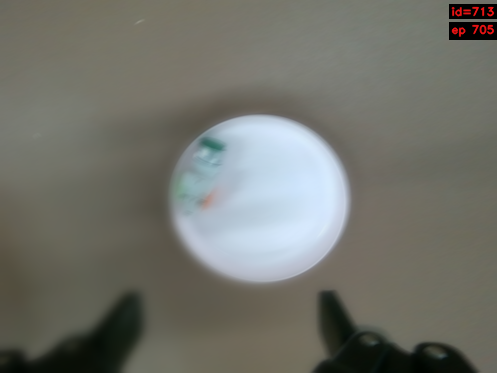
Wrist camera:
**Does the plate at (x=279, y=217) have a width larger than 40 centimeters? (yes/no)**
No.

